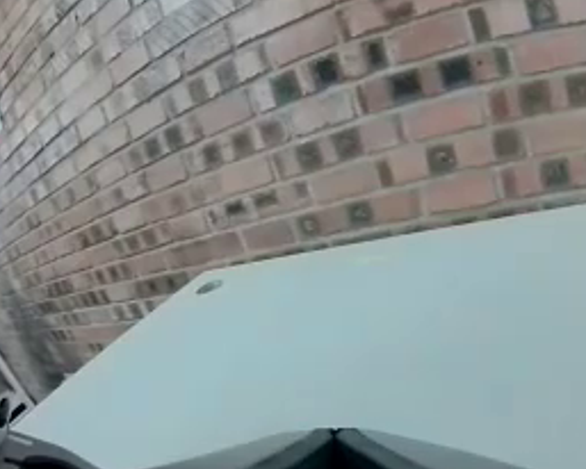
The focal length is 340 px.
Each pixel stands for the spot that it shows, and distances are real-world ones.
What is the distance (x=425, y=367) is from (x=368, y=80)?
42.8 cm

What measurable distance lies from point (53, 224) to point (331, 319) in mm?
991

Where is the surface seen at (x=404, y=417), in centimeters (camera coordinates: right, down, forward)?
(7.4, 12.5, 20.5)

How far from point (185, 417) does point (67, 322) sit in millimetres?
1155

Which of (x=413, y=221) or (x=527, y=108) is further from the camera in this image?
(x=413, y=221)

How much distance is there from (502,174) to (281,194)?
376 mm

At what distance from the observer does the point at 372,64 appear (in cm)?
48.9

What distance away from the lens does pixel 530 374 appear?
19.1 centimetres

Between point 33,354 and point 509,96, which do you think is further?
point 33,354

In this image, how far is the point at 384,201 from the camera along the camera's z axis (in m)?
0.55

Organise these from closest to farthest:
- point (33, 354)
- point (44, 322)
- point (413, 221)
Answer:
point (413, 221) → point (44, 322) → point (33, 354)

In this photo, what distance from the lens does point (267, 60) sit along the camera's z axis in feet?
1.81

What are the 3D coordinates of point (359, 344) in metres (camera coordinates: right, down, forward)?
(0.061, 0.104, 0.308)

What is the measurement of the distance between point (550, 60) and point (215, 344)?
1.963 feet

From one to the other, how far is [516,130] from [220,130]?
50.2 cm

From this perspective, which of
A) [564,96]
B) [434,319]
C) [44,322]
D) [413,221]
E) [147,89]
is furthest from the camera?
[44,322]

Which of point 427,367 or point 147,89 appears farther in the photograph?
point 147,89

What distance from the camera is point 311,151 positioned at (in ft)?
1.89

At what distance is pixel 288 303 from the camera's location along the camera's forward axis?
0.45 metres

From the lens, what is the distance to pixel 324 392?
0.26 m

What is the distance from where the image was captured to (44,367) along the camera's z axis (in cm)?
147.9

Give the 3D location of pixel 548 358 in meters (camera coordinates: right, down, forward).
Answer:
(0.182, 0.088, 0.196)

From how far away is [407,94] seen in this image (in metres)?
0.48
